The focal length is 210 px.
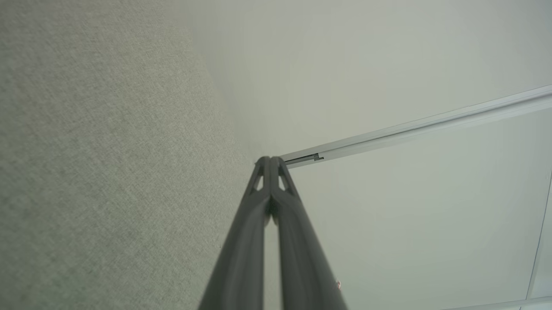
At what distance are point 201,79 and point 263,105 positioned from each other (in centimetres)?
36.9

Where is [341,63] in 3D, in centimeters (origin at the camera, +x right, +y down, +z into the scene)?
(19.7, -24.7, 63.2)

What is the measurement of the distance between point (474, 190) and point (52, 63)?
3.632ft

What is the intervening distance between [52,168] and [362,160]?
30.96 inches

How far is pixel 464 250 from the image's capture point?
0.88 meters

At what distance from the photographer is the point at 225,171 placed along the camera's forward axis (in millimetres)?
330

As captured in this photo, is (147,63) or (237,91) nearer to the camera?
(147,63)

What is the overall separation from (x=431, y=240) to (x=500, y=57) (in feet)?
2.37

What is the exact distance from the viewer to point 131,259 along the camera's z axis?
15.8cm

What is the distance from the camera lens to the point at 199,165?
0.27m

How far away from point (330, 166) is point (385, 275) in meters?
0.68

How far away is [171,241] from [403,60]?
70.9 cm

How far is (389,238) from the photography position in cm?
90.2

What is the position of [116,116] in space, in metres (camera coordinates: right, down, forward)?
(-0.137, -0.025, 0.179)

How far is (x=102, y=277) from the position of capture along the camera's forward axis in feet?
0.45

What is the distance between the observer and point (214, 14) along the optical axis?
614 millimetres

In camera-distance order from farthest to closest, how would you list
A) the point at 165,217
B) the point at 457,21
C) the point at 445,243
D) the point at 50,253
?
1. the point at 445,243
2. the point at 457,21
3. the point at 165,217
4. the point at 50,253

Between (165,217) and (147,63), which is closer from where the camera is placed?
(165,217)

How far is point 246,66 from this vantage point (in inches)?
26.13

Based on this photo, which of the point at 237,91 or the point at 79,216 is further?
the point at 237,91

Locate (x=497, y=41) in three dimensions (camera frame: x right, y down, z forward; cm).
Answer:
(61.3, -28.7, 55.2)

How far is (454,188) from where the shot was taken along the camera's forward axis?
765 mm

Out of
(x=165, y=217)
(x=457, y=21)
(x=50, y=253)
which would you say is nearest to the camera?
(x=50, y=253)
